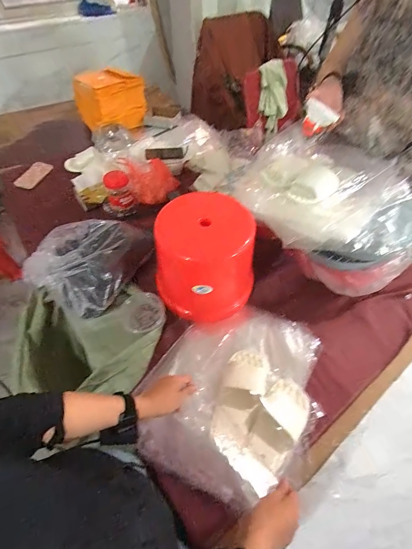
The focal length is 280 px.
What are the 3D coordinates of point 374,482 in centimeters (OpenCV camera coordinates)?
(34.6, 42.8, 56.6)

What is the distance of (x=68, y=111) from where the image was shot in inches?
50.49

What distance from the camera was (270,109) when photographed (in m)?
1.444

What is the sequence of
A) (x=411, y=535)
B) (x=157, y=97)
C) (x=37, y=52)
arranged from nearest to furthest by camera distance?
1. (x=411, y=535)
2. (x=157, y=97)
3. (x=37, y=52)

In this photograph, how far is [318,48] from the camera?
1.786 m

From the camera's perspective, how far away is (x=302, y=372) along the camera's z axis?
26.91 inches

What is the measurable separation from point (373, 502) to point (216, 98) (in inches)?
75.90

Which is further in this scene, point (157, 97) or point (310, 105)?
point (157, 97)

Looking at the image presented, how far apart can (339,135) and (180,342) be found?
0.759 m

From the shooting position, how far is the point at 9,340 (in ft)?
4.514

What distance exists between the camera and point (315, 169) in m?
0.739

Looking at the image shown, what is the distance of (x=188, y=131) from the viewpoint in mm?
1365

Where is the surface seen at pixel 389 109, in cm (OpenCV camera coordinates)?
(53.2, -47.9, 79.4)

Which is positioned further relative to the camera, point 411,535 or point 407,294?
point 407,294

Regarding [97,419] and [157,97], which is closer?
[97,419]

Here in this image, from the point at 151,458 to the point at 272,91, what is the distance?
1606 mm

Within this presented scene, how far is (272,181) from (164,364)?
57.2 centimetres

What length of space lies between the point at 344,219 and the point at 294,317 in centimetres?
31.0

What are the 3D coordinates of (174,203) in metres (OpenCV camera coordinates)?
(-0.080, -0.180, 0.697)

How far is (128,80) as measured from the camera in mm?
1194

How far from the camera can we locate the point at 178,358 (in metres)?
0.710

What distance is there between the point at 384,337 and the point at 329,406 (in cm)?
25.3

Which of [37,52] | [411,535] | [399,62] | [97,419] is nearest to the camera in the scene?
[97,419]
